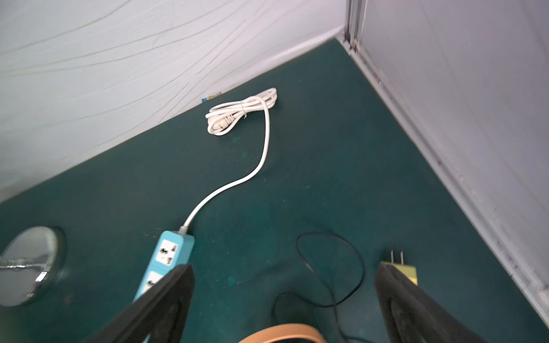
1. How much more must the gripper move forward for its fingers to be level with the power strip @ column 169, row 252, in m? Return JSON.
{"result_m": 0.184}
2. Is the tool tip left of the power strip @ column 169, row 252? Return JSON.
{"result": false}
